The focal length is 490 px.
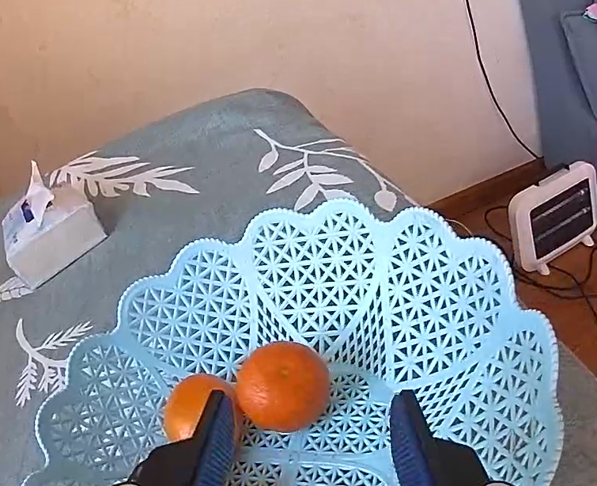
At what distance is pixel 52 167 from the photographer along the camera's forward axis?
1.14 m

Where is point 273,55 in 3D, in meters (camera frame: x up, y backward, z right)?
(0.479, -1.181, -0.063)

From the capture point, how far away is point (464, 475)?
7.8 cm

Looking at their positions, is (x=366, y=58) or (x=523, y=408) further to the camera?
(x=366, y=58)

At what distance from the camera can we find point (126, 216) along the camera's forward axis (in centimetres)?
45.4

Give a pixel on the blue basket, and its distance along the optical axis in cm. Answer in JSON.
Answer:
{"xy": [472, 335], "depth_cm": 18.0}

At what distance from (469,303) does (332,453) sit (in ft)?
0.28

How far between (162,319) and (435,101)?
1.29 meters

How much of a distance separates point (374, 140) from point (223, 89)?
1.477 feet

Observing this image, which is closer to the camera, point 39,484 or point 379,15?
point 39,484

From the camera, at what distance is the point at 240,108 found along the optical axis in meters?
0.56

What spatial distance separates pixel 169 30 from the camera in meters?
1.08

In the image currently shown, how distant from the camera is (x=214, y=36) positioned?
1120 millimetres

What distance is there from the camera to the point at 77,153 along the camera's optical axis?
1147 millimetres

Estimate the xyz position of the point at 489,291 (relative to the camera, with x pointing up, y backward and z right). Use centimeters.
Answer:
(-1.7, -17.3, 7.2)

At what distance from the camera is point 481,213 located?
1.51 metres

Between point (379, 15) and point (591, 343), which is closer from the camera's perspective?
point (591, 343)

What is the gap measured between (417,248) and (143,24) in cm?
109.3
